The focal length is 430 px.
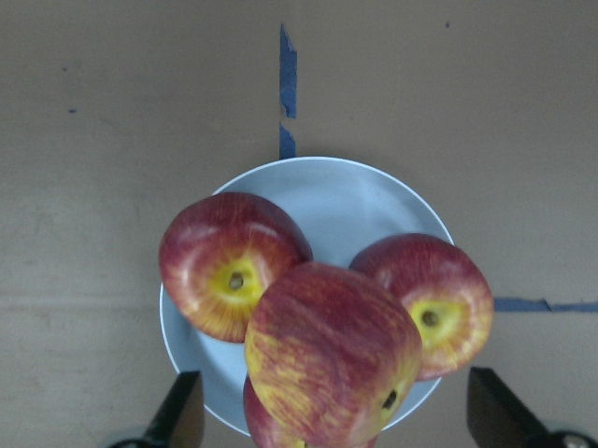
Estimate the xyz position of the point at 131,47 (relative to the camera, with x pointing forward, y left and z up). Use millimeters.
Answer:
(254, 99, 105)

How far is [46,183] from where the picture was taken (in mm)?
263

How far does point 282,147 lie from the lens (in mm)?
265

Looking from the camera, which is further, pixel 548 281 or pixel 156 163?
pixel 548 281

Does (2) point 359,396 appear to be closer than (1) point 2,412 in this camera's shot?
Yes

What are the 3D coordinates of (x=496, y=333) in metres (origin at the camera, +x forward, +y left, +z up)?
(0.289, -0.131, -0.072)

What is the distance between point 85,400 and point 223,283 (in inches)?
6.25

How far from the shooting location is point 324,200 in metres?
0.27

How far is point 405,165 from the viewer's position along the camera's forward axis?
27.0 cm

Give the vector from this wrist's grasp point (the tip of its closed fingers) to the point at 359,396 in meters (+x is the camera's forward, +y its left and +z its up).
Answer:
(0.001, -0.010, -0.006)

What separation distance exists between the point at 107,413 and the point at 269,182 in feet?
0.61

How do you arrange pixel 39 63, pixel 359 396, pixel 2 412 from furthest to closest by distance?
1. pixel 2 412
2. pixel 39 63
3. pixel 359 396

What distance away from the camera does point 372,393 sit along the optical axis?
0.16 metres

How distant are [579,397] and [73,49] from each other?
397 mm

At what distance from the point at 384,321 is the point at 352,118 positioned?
0.14 m

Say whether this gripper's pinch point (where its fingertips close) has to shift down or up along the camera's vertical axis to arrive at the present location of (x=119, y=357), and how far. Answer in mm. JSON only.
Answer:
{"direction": "down", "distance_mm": 28}

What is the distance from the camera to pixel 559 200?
27.8cm

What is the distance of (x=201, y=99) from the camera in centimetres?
26.0

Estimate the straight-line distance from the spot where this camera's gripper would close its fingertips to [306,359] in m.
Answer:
0.01

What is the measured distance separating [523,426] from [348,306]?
72 mm

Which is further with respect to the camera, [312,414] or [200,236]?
[200,236]

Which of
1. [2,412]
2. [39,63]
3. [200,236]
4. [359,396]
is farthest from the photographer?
[2,412]

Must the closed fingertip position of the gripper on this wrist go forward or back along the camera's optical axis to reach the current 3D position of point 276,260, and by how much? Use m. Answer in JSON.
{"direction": "forward", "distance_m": 0.044}

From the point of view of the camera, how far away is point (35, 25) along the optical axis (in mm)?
250

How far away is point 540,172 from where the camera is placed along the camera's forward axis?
0.28 m

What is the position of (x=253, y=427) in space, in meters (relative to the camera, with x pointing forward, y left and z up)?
(0.232, 0.025, -0.109)

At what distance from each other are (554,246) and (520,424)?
207mm
